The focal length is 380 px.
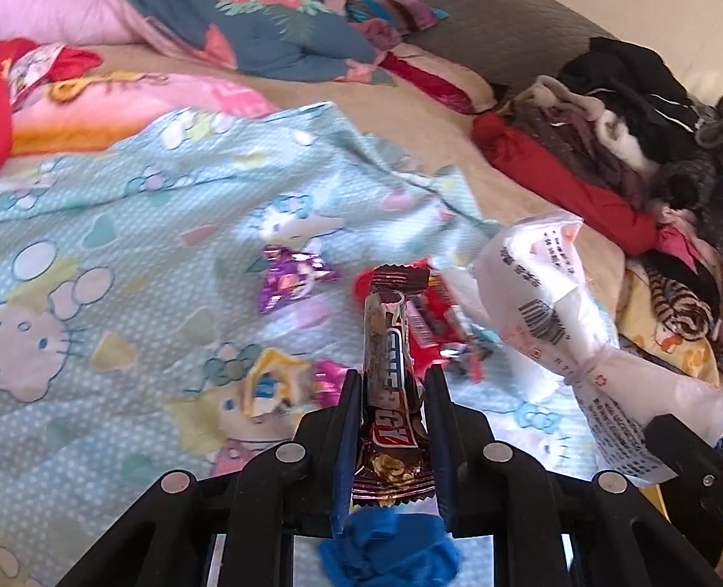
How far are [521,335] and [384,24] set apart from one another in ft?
4.16

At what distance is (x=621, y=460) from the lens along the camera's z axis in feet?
0.45

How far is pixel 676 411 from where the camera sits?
0.379 feet

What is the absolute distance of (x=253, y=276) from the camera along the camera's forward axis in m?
0.28

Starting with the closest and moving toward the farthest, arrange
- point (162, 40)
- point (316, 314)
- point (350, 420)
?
point (350, 420)
point (316, 314)
point (162, 40)

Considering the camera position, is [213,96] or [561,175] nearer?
[213,96]

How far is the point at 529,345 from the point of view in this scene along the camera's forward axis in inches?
6.56

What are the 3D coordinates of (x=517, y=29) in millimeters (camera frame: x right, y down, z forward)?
(608, -1073, 1149)

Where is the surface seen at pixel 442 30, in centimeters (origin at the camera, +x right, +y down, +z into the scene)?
(32.2, -112.5, 129.3)

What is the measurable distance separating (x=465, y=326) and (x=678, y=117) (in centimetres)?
102.8

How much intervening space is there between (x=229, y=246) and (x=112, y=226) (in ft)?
0.32

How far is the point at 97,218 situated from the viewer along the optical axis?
0.762 ft

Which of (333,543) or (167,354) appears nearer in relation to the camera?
(333,543)

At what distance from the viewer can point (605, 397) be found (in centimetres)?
14.0

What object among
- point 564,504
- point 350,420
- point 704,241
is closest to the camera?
point 564,504

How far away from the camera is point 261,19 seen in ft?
2.02

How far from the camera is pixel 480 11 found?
3.914 feet

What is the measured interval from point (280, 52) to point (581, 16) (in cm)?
135.8

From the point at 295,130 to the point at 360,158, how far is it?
0.11 m

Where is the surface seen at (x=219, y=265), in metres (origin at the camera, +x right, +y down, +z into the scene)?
(-0.104, -0.021, 0.261)

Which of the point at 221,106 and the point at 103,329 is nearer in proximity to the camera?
the point at 103,329

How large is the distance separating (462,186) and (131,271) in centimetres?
41.1

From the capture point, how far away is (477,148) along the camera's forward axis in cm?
82.2
